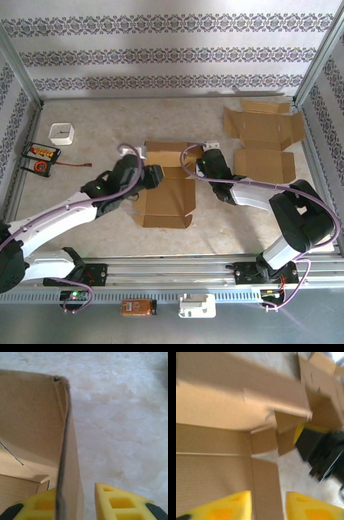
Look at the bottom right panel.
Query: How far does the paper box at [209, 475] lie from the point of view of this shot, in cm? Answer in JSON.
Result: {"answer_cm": 24.9}
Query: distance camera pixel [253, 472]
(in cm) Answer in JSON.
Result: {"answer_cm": 29.1}
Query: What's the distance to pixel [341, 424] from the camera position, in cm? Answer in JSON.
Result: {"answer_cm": 22.2}
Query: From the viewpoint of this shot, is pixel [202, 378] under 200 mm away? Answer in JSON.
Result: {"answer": true}
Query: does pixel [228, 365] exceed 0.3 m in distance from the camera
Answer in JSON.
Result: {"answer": false}
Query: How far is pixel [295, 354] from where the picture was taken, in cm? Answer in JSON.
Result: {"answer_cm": 51.1}
